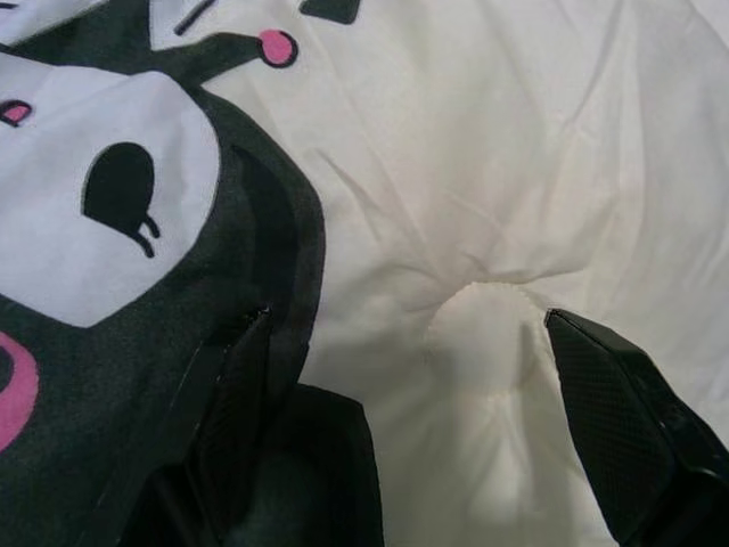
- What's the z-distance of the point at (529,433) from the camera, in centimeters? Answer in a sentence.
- The z-distance from the camera to the point at (529,433) is 12.9 cm.
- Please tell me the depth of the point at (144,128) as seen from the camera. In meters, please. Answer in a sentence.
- The point at (144,128) lies at roughly 0.109 m from the camera.
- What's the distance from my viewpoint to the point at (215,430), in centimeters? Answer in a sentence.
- From where the picture was taken, the point at (215,430) is about 7.3 cm away.
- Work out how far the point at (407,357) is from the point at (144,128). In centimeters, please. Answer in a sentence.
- The real-world distance between the point at (407,357) and the point at (144,128) is approximately 8.6 cm.
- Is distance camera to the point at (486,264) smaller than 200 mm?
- Yes.
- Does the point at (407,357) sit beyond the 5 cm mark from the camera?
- Yes.
